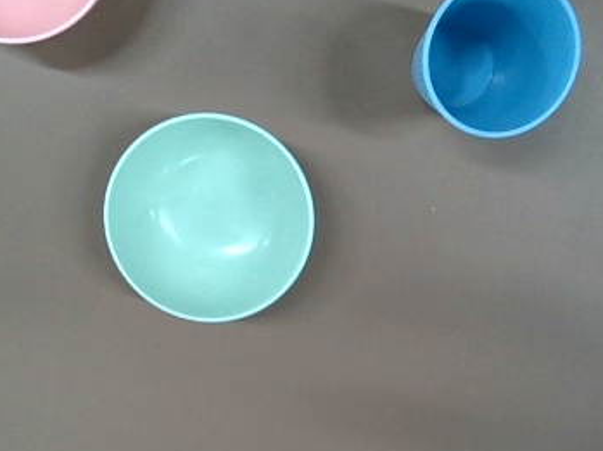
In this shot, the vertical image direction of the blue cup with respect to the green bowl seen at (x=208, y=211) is up.
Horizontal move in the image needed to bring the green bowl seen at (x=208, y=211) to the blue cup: right.
